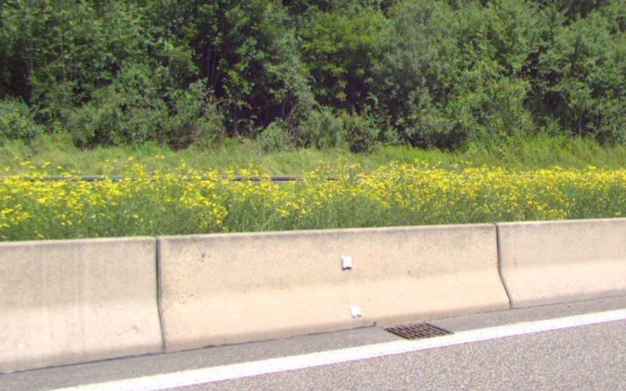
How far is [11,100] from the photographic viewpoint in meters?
30.2

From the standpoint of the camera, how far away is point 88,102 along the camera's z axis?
3181 cm

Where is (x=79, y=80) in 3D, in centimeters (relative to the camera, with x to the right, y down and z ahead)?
(-1062, -510, 3250)

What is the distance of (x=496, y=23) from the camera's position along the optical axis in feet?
139

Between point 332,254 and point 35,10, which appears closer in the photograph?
point 332,254

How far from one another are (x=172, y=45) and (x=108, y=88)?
342 cm

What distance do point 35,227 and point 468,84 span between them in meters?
37.0

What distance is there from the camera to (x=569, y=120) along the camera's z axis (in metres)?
50.7

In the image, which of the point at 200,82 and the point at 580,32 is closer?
the point at 200,82

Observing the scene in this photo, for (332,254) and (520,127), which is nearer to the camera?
(332,254)

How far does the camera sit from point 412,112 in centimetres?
3773

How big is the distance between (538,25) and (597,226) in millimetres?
40023

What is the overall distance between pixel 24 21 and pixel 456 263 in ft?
97.0

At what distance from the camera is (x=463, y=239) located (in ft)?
23.0

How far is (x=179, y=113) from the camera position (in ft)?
106

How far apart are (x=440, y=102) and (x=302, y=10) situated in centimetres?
1055

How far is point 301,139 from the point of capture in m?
37.3

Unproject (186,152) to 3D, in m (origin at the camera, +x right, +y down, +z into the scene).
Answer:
(-5.22, -1.72, 29.45)

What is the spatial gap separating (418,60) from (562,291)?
3214 centimetres

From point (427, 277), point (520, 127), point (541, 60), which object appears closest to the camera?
point (427, 277)

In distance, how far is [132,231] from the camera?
564cm

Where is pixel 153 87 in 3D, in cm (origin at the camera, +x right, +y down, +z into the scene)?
(-775, -511, 3453)

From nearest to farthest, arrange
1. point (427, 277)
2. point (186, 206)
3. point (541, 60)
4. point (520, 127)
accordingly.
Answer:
point (186, 206), point (427, 277), point (520, 127), point (541, 60)
